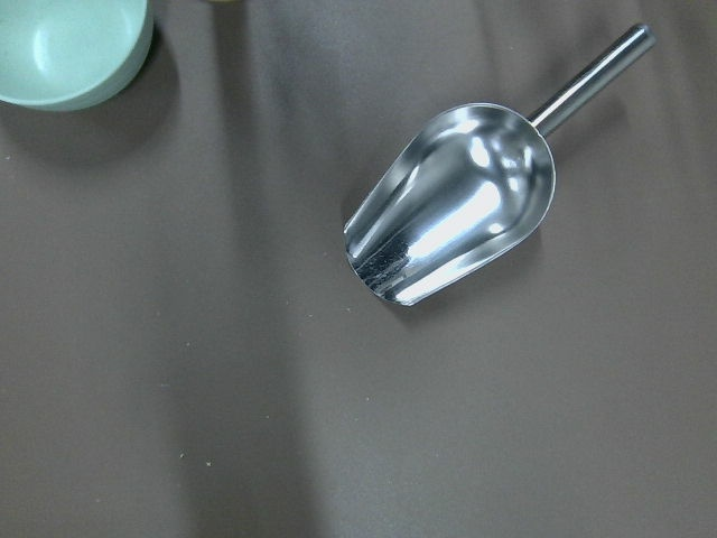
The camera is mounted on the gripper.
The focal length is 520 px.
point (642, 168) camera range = 36.7 centimeters
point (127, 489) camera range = 35.3 centimeters
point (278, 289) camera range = 36.2 centimeters
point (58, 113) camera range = 37.2 centimeters
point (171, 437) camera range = 35.5 centimeters
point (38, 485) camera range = 35.3 centimeters
